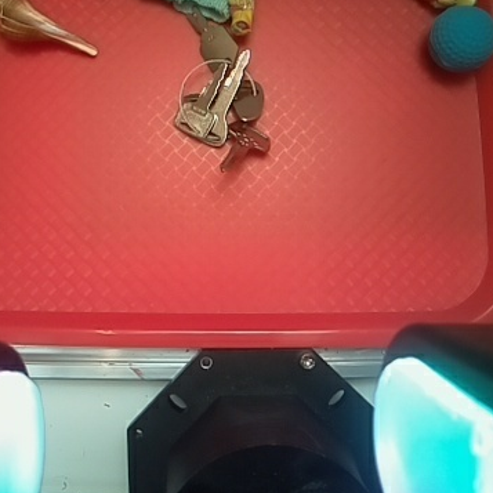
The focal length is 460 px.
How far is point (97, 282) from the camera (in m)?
0.28
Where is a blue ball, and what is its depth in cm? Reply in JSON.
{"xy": [464, 29], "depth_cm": 26.2}
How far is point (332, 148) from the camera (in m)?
0.29
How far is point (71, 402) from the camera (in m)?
0.29
